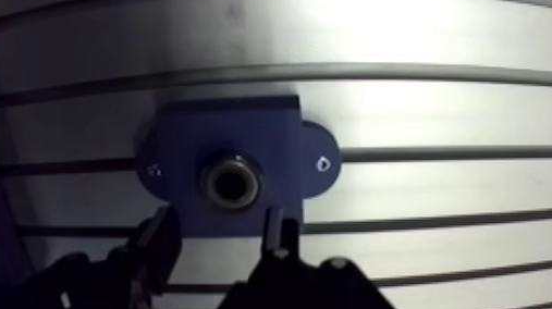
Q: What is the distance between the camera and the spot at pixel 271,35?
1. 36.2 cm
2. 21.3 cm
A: 2
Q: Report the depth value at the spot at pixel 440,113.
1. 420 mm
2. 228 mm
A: 2
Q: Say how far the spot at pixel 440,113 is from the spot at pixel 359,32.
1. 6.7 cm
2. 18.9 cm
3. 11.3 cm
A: 1
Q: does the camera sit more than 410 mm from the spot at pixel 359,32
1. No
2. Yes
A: 1
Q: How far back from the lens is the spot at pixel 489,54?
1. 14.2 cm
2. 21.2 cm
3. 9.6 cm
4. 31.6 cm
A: 2
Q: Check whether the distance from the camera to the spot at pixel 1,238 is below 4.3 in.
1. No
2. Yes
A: 1
